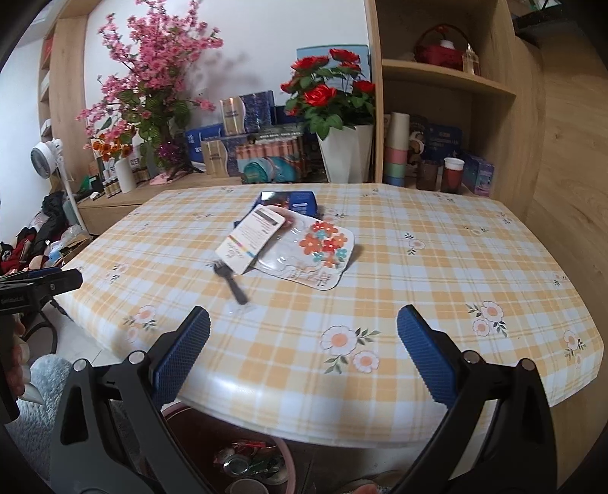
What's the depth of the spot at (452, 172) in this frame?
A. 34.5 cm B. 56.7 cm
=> B. 56.7 cm
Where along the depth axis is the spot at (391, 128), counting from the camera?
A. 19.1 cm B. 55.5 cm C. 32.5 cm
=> B. 55.5 cm
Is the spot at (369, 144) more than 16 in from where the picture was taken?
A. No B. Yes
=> B. Yes
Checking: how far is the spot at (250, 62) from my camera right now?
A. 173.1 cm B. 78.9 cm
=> B. 78.9 cm
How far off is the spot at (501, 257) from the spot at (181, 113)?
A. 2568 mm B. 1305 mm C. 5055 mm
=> B. 1305 mm
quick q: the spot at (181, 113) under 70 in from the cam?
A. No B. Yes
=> B. Yes
